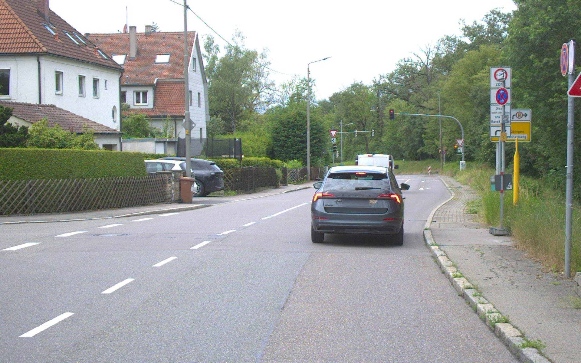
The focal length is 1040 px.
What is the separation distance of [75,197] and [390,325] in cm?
2074

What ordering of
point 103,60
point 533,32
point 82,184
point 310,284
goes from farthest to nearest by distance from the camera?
1. point 103,60
2. point 533,32
3. point 82,184
4. point 310,284

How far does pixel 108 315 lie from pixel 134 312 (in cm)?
42

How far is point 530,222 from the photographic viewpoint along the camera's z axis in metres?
17.6

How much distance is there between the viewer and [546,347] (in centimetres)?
822

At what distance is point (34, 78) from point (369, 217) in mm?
37128

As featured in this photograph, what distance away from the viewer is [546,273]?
13886mm

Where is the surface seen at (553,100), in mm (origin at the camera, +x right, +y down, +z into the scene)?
(12255, -3535, 47869)

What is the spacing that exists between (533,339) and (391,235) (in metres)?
9.54

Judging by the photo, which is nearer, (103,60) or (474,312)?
(474,312)

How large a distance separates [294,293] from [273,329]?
259 cm

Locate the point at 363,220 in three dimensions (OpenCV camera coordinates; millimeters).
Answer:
(1312, 746, 18159)

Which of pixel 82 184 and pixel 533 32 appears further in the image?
pixel 533 32

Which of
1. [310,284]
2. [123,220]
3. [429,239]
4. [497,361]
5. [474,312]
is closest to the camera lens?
[497,361]

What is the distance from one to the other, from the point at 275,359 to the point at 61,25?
173 ft

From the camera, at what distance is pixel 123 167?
32.4 m

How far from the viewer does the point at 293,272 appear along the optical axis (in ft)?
48.0

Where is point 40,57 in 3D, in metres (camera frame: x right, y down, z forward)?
(-12.43, -5.96, 51.87)

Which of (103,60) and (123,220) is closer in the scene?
(123,220)

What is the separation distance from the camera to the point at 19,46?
52078 millimetres

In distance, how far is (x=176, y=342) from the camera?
8.75 m

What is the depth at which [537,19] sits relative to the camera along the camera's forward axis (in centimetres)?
4451

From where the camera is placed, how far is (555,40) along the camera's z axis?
48.4 meters
